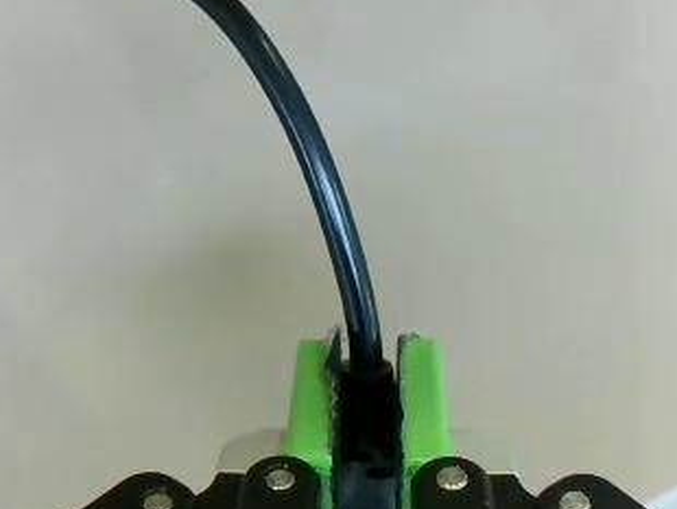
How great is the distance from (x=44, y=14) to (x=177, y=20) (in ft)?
0.152

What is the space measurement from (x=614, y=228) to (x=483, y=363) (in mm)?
74

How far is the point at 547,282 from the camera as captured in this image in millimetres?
302

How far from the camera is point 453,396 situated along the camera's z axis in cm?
30.6

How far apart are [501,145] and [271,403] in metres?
0.128

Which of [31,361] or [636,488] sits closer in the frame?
[31,361]

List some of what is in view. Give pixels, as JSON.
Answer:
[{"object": "cable", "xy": [271, 77]}]

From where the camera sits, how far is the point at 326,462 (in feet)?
0.376

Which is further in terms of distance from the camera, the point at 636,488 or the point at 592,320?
the point at 636,488

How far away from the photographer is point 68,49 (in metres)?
0.251

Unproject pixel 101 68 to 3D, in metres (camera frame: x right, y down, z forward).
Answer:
(-0.081, -0.062, 0.255)

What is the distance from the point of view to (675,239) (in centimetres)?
30.8

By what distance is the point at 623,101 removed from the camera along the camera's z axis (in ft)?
0.949

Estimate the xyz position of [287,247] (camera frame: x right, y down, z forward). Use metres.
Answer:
(-0.018, -0.002, 0.281)

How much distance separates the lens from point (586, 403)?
319 mm

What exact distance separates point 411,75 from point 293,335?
103mm

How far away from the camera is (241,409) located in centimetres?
29.3

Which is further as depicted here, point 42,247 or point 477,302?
point 477,302
